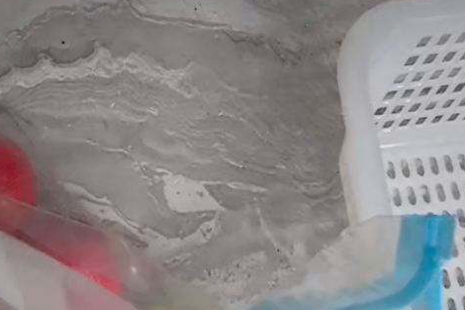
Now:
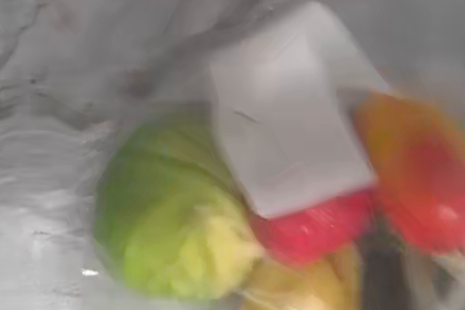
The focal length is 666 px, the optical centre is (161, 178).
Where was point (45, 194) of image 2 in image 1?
out of view
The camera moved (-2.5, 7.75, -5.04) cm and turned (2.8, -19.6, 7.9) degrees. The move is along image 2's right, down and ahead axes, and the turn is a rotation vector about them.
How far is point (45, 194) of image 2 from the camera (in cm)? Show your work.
Match in image 1: out of view, so can't triangulate
Depth by eye ≈ 44.2 cm
